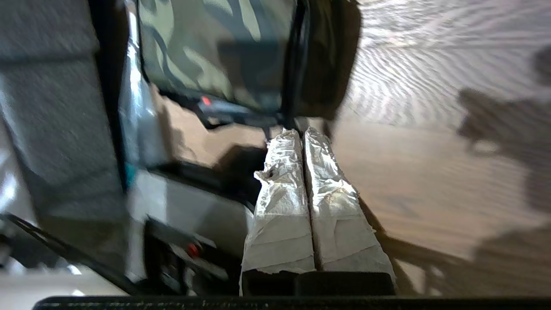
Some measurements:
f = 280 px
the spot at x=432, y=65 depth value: 450 mm
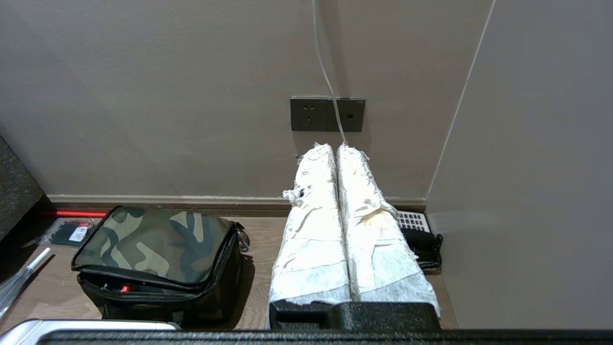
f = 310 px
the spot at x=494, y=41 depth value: 600 mm
